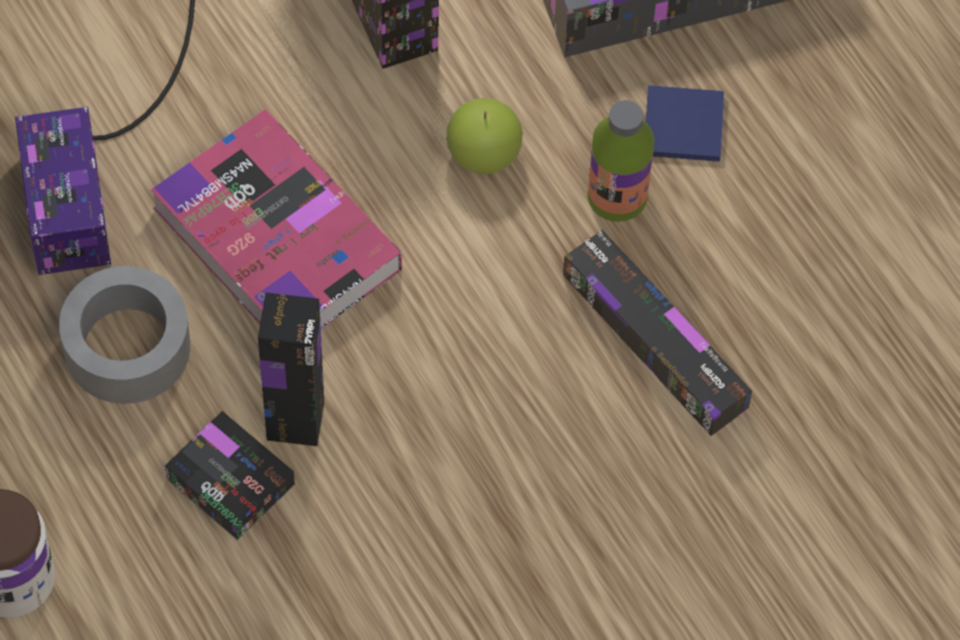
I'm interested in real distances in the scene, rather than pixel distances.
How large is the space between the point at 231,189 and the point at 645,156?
376 millimetres

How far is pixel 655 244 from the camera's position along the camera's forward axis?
10.267 ft

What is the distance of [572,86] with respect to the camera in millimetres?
3206

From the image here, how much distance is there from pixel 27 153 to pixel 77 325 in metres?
0.170

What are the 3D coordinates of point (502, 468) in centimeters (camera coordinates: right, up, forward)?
(2.0, -13.0, 302.3)

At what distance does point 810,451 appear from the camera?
303.6cm

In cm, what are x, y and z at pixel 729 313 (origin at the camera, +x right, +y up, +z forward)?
(22.4, 0.6, 309.8)

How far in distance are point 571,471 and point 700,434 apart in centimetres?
12.0

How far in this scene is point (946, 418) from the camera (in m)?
3.053

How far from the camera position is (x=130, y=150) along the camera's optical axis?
124.62 inches

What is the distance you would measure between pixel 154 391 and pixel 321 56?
382 millimetres

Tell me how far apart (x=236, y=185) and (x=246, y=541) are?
338 mm

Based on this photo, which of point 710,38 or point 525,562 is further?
point 710,38

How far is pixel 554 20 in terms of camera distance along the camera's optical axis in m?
3.218

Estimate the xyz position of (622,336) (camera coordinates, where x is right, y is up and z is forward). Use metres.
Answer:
(0.127, -0.015, 3.077)

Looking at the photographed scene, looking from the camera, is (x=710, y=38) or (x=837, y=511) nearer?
(x=837, y=511)

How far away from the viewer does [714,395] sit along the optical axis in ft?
9.902

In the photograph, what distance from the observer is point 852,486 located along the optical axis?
9.911 ft

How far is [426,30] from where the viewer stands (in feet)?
10.433

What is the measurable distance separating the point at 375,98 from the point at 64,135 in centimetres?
29.9
